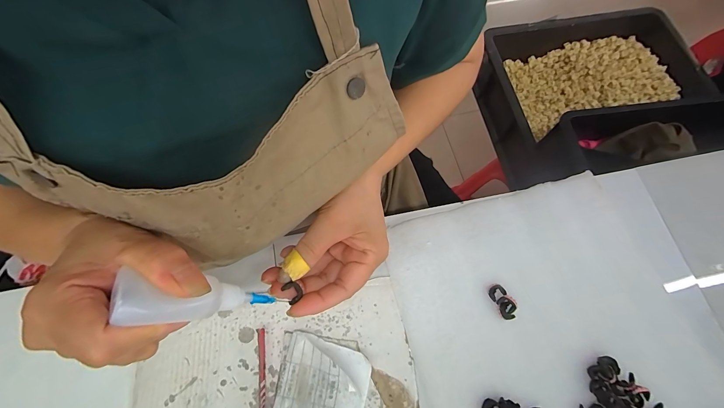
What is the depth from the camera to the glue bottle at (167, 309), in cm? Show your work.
Opposite edges: (110, 298), (282, 300)
True size parallel to the image plane: about 10.3 cm
Apparent size = sqrt((282 - 110)^2 + (300 - 298)^2) = 172 px
Focal length: about 310 px
Distance = focal length * true size / apparent size = 310 * 10.3 / 172 = 18.6 cm
